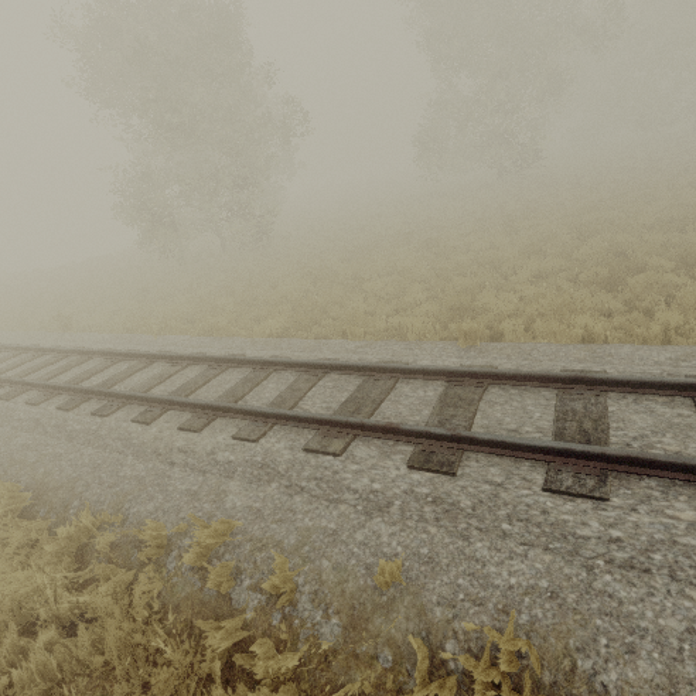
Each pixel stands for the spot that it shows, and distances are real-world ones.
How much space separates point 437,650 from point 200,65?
905 inches

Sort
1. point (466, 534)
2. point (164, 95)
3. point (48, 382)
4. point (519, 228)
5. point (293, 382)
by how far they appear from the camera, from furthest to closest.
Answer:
point (164, 95)
point (519, 228)
point (48, 382)
point (293, 382)
point (466, 534)

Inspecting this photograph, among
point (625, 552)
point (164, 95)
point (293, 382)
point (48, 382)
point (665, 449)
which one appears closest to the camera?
point (625, 552)

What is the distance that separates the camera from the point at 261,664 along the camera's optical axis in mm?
3658

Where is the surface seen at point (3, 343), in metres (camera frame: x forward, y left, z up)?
(13.72, 10.68, 0.15)

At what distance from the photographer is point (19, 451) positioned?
730 cm

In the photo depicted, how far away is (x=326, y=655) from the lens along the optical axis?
3746 millimetres

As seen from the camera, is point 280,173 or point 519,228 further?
point 280,173

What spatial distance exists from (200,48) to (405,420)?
730 inches

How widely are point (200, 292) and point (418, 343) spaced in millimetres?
10663

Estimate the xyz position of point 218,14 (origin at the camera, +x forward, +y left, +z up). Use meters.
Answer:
(18.32, 5.30, 13.59)

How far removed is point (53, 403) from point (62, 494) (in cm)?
316

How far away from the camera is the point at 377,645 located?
3690 mm

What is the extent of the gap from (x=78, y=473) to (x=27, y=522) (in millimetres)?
983

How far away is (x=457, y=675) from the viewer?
3.38 meters

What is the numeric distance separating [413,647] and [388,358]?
16.2 feet

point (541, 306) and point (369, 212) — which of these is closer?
point (541, 306)

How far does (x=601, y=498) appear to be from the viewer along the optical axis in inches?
164

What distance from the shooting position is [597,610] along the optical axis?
3.44 metres

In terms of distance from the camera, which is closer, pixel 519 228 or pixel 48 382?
pixel 48 382

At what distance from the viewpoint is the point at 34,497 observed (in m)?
6.24

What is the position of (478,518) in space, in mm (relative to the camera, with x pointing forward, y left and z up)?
(4339, -1237, -1619)

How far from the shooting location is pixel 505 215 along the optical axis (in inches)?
779
